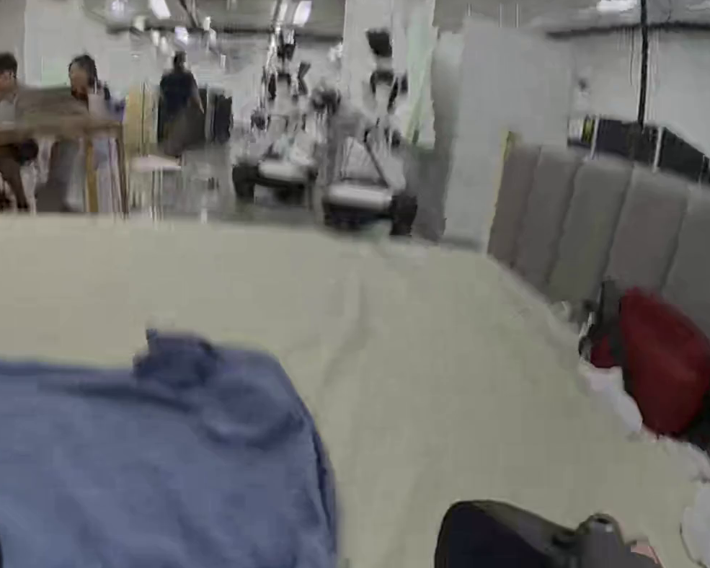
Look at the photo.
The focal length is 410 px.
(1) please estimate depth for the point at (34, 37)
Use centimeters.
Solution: Depth: 450.5 cm.
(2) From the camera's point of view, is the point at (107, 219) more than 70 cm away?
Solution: yes
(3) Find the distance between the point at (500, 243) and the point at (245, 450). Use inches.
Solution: It's about 40.1 in.
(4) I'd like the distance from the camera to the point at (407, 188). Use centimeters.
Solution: 313.9 cm.
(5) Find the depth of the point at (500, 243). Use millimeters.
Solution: I'd estimate 1170 mm.
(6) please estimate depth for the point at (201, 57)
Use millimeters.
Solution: 6592 mm or so.
